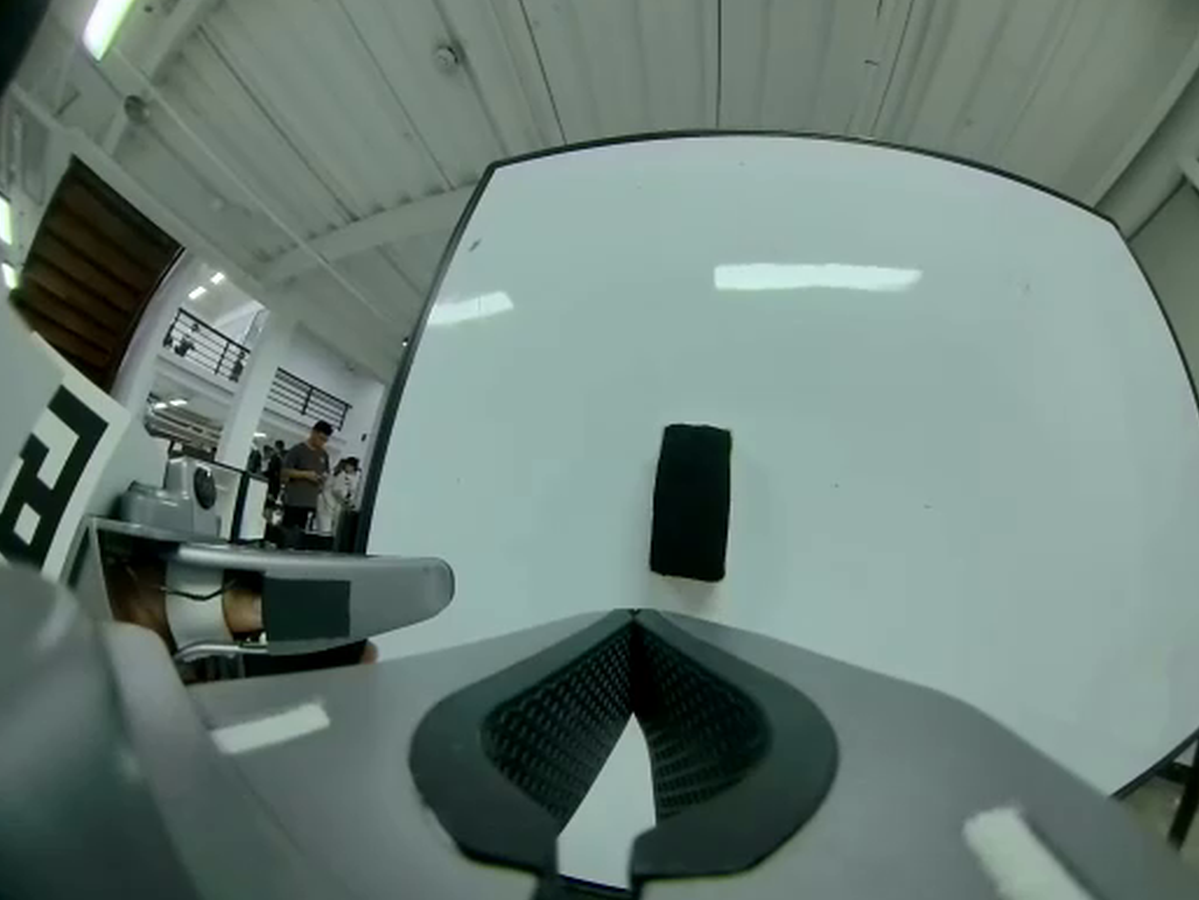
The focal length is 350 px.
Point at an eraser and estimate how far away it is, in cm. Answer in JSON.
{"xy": [691, 500], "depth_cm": 23.9}
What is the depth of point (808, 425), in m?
0.267
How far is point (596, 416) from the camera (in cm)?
29.9
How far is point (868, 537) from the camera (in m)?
0.237
